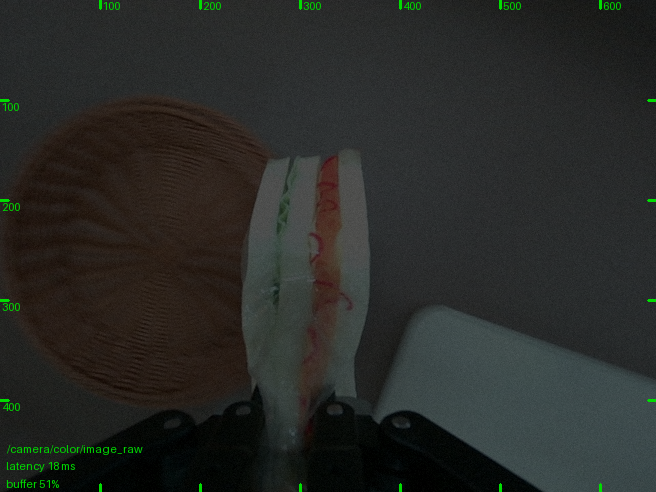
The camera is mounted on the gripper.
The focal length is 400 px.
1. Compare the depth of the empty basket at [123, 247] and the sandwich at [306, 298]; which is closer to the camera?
The sandwich.
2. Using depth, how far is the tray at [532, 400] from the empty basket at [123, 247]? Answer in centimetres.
47.7 cm.
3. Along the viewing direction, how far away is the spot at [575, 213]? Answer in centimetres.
43.3 cm.
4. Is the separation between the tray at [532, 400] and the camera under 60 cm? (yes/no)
Yes.
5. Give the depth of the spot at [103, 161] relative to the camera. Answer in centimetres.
39.6 cm.
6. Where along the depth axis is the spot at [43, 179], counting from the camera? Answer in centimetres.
37.3 cm.
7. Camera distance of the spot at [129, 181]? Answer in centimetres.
40.5 cm.
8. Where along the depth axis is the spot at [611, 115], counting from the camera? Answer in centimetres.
42.5 cm.
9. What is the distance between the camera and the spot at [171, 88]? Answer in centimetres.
40.9 cm.
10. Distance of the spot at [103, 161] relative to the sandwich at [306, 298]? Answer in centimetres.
35.1 cm.
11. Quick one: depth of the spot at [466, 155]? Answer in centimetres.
42.4 cm.
